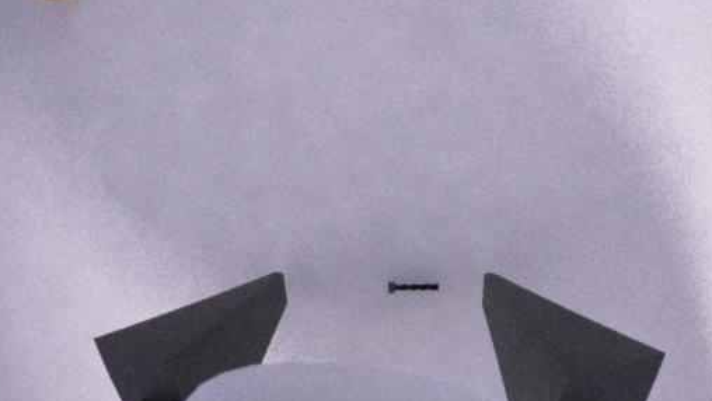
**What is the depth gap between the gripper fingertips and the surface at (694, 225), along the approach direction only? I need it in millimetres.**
7 millimetres

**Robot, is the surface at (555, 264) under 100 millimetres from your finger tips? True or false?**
true

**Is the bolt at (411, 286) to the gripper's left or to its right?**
right

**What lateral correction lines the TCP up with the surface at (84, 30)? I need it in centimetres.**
left 15.4 centimetres

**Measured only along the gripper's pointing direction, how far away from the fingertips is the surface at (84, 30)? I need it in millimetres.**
6 millimetres

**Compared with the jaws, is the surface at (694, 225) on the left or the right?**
right

